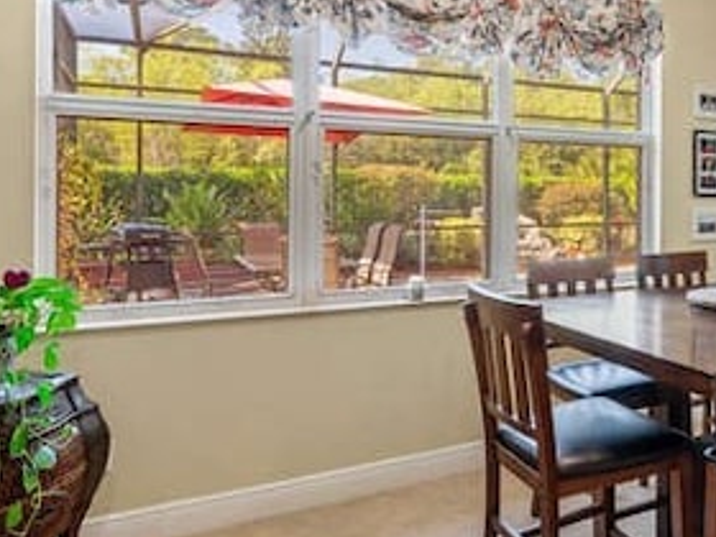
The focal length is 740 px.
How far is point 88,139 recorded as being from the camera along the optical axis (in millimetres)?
2778

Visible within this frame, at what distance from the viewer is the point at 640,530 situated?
2618 mm

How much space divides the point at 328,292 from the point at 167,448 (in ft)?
2.49

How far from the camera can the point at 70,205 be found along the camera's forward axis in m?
2.78

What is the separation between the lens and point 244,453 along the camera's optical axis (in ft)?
9.70

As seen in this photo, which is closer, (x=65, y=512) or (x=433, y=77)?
(x=65, y=512)

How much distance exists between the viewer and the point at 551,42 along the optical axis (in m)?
3.16

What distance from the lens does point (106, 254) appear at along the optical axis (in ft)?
9.29

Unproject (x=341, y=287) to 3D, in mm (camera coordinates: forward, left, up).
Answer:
(3090, 43, -68)

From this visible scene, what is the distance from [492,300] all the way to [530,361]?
192 millimetres

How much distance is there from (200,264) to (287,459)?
0.79 metres

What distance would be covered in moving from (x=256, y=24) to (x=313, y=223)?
30.3 inches

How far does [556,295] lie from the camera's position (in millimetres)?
2691

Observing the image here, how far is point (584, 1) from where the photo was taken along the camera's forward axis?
125 inches

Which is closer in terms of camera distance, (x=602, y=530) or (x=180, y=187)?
(x=602, y=530)

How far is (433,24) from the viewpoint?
2979 mm

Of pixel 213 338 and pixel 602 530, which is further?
pixel 213 338

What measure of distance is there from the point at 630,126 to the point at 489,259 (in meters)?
1.02

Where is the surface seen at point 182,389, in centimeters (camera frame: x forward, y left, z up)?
(287, 57, -41)

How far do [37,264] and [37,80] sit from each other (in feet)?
1.95

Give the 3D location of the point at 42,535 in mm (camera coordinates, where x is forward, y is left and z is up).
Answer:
(2349, 802, -700)
